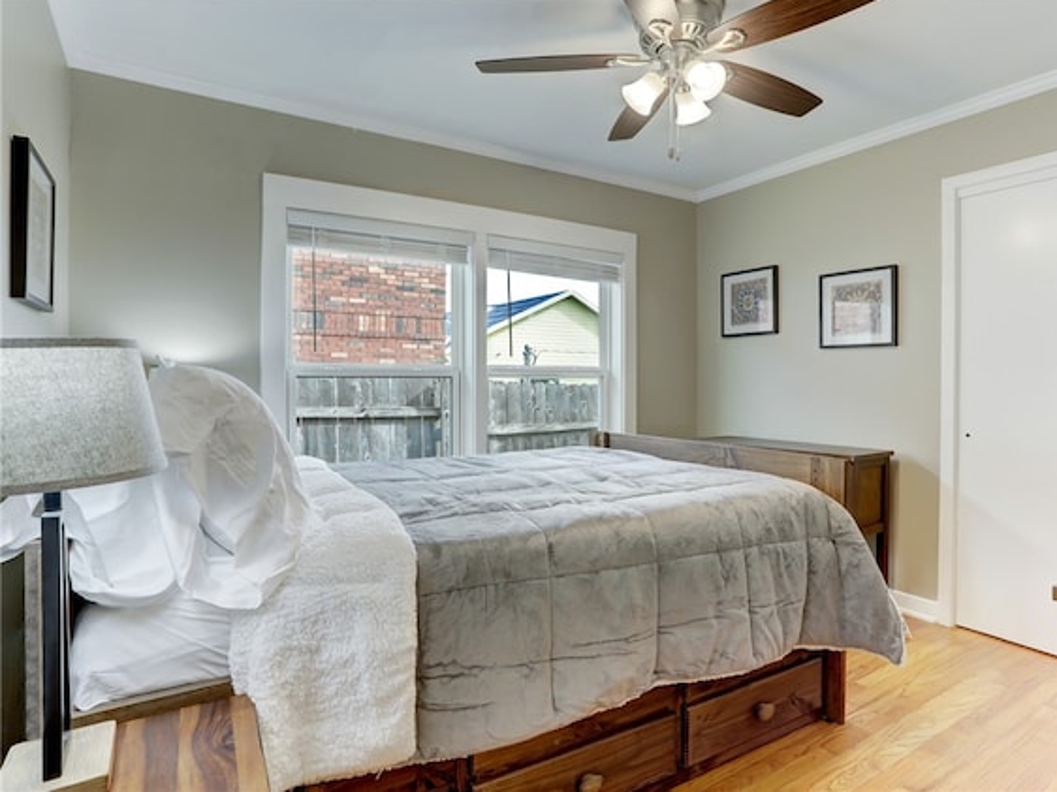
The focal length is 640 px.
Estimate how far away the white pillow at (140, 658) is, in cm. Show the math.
Edges: (70, 660), (230, 636)
Real size ≈ 30.5 cm
Size in pixels = sqrt((230 - 70)^2 + (660 - 636)^2) = 162 px
Depth = focal length * real size / size in pixels = 640 * 30.5 / 162 = 120.5 cm
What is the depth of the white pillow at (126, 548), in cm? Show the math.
Edges: (108, 483), (128, 605)
Real size ≈ 24.0 cm
Size in pixels = sqrt((128 - 108)^2 + (605 - 483)^2) = 124 px
Depth = focal length * real size / size in pixels = 640 * 24.0 / 124 = 123.9 cm
